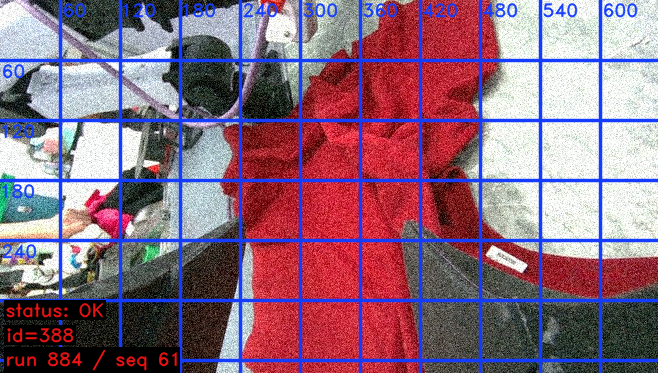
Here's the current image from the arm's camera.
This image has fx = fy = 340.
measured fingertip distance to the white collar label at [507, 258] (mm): 143
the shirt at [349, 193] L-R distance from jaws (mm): right: 20
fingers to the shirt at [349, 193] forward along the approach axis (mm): 139
